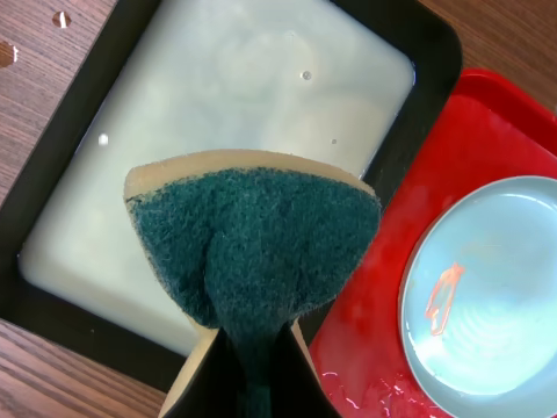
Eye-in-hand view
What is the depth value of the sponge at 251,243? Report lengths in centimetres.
7.7 centimetres
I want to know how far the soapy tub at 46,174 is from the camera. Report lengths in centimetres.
20.6 centimetres
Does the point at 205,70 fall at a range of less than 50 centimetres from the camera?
Yes
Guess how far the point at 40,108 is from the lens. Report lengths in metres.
0.220 metres
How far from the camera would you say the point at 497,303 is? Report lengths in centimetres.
29.6 centimetres
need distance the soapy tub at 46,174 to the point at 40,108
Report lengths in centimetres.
4.6 centimetres
